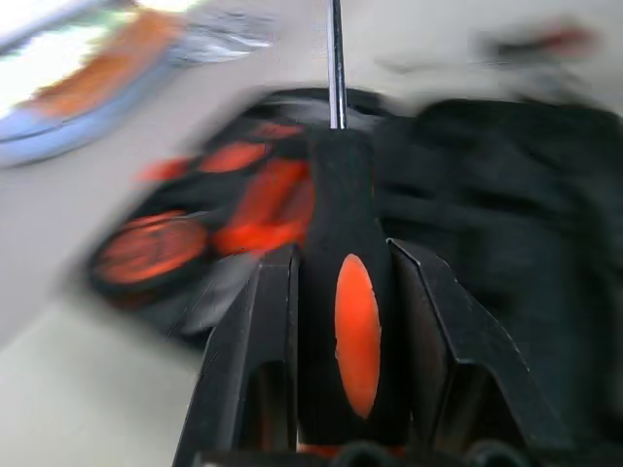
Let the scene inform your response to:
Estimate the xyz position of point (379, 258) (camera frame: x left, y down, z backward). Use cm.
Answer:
(-1.5, 0.5, -8.3)

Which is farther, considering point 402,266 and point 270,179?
point 270,179

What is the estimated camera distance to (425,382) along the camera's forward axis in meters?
0.065

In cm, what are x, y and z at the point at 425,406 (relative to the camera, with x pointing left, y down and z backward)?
(-2.0, 2.9, -6.5)

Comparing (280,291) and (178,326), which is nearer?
(280,291)

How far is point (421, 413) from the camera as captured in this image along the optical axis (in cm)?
6.7

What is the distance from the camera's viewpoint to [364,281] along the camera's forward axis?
0.255 ft

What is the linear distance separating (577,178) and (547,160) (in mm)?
23

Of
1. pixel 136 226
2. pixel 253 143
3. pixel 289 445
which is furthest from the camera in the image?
pixel 253 143

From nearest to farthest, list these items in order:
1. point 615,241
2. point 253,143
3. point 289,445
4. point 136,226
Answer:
point 289,445 < point 615,241 < point 136,226 < point 253,143

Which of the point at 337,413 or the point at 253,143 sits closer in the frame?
the point at 337,413

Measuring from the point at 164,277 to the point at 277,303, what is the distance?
16.4cm

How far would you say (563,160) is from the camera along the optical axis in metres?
0.250

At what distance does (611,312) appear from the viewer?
0.166 m

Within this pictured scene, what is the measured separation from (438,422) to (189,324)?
15.5cm

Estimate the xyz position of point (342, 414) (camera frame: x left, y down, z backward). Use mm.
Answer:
(-6, 33, -70)

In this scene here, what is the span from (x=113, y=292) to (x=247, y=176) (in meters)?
0.114

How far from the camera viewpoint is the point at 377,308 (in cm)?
7.6

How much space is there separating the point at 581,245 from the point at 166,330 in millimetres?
219

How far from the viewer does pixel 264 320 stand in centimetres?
6.3

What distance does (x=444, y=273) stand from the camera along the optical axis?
0.243 ft

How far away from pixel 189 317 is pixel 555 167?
0.241m

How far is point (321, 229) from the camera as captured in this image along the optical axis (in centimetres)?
8.8
